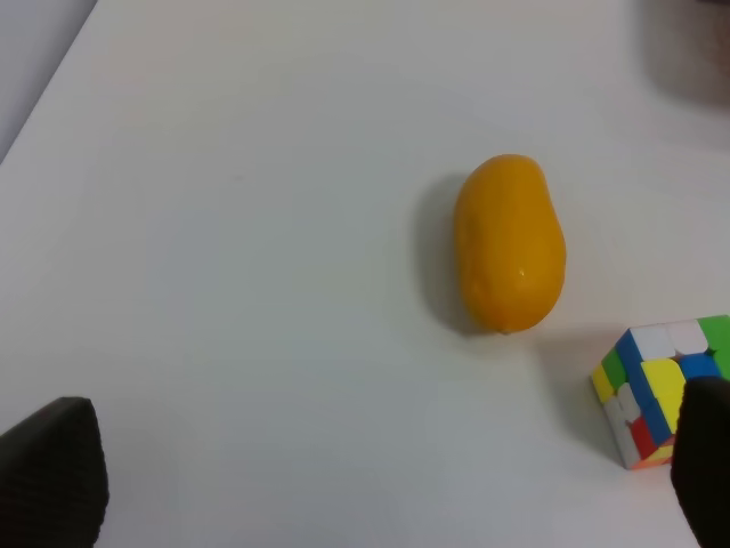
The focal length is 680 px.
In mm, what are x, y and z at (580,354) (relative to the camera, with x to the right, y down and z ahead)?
(98, 34, 311)

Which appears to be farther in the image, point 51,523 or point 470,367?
point 470,367

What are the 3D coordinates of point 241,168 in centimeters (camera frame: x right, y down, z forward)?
(-6.8, -6.2, 38.6)

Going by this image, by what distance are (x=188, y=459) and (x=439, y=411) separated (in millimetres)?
109

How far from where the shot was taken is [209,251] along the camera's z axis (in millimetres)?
355

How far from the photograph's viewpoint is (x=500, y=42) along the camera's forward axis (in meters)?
0.43

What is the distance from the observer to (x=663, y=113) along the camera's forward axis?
1.260 feet

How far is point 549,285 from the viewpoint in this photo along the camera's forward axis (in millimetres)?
274

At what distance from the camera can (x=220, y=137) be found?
0.40m

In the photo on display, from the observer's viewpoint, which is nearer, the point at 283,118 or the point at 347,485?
the point at 347,485

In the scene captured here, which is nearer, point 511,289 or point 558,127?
point 511,289

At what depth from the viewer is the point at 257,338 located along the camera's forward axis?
324 millimetres

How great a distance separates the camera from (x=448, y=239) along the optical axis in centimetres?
35.1

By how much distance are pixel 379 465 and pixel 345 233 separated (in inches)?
4.89

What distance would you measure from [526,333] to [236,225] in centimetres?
15.9

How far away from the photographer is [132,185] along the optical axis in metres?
0.39

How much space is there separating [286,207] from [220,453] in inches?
5.40

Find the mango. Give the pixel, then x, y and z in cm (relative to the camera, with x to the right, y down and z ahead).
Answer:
(509,242), at (5.9, -1.5, 27.8)
